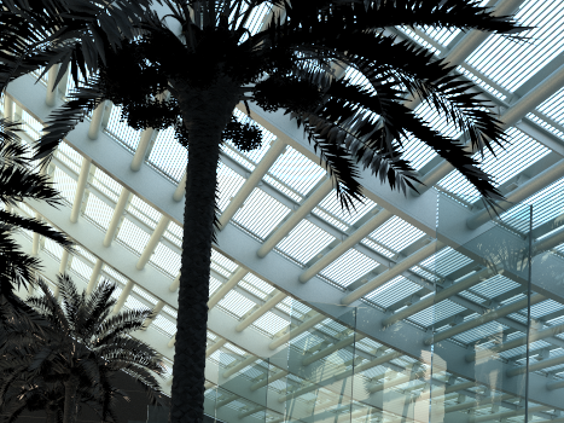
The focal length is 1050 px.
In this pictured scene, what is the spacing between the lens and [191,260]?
8.28 metres

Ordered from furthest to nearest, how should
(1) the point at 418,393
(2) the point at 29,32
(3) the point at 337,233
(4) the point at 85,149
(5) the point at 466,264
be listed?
1. (4) the point at 85,149
2. (3) the point at 337,233
3. (2) the point at 29,32
4. (1) the point at 418,393
5. (5) the point at 466,264

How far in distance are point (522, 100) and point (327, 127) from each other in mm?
3027

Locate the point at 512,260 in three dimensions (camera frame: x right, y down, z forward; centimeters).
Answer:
(115, 24, 521)

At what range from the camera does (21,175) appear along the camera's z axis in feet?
47.3

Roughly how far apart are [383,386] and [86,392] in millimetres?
27547

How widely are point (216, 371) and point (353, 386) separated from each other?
24.8m

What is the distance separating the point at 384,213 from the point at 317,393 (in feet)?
28.2

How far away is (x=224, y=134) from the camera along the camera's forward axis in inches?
371

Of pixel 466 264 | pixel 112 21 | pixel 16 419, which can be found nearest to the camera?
pixel 466 264

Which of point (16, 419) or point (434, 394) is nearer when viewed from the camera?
point (434, 394)

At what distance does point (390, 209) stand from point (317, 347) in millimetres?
7506

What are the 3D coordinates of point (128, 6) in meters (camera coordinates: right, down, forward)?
(-0.96, -1.27, 7.03)

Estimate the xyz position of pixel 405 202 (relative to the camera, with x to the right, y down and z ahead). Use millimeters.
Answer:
(1751, -115, 15031)

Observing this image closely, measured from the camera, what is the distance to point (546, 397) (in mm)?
4841

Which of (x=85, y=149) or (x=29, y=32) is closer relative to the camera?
(x=29, y=32)

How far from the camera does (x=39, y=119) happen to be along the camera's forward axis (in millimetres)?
20400

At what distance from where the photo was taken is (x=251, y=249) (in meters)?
20.7

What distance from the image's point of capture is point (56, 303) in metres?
27.0

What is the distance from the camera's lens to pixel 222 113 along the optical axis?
28.2 feet

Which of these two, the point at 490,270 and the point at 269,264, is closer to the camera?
the point at 490,270

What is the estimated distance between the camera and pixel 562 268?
4.89m

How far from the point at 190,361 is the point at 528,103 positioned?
5583 millimetres
